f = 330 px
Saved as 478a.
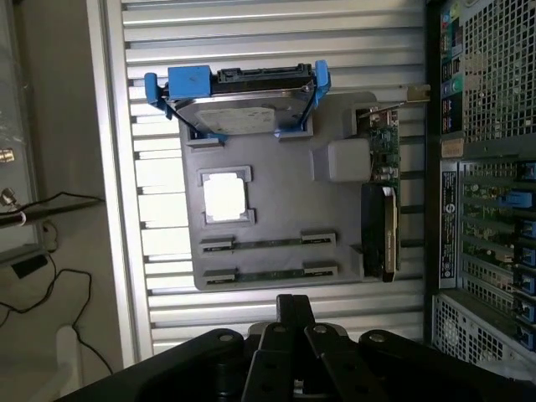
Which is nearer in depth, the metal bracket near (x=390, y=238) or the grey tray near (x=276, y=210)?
The metal bracket
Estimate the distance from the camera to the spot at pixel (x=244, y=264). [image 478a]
Roughly 0.373 m
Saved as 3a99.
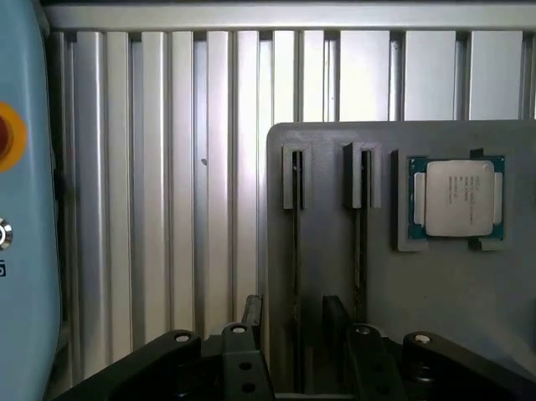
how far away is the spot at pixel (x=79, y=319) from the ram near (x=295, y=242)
Roughly 0.148 m
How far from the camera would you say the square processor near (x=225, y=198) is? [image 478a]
Roughly 0.353 m
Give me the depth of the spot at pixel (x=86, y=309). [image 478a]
Roughly 1.268 m
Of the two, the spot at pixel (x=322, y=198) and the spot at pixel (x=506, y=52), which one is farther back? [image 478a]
The spot at pixel (x=322, y=198)
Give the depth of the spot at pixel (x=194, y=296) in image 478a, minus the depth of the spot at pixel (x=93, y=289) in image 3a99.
0.177 m
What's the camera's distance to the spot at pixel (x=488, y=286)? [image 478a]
Roughly 0.314 m
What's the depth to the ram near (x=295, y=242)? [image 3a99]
Roughly 0.196 m
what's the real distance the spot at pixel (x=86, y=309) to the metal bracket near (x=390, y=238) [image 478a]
Roughly 1.321 m
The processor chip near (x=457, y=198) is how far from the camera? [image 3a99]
Roughly 0.180 m
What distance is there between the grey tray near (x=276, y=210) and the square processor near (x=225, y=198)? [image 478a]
Roughly 0.059 m
